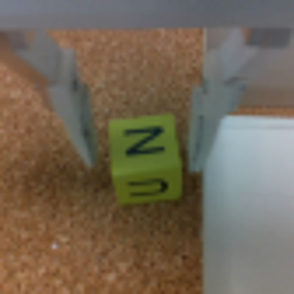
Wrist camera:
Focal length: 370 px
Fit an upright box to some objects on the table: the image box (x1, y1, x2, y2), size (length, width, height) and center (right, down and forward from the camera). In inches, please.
1. yellow-green letter cube: [108, 116, 182, 203]; [1.4, 1.4, 1.4]; [0.0, 0.3, 8.0] in

